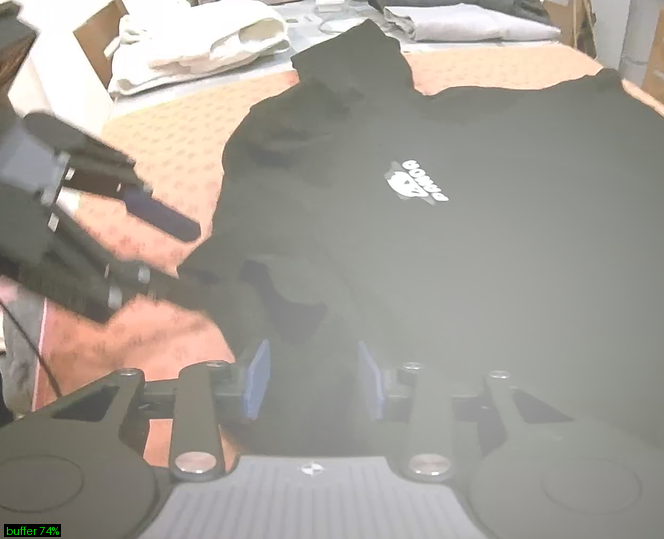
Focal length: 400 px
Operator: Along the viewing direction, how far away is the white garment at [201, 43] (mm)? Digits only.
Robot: 472
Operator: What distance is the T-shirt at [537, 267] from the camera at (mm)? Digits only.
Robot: 237
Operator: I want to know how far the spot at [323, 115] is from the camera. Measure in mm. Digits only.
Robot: 333
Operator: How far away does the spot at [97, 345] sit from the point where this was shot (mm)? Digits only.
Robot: 229
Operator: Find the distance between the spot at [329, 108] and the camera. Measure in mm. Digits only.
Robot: 339
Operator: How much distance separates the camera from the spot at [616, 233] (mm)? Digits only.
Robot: 251
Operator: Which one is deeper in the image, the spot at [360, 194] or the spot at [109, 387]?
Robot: spot at [360, 194]
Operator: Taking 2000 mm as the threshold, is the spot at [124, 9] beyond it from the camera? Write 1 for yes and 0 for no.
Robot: 0
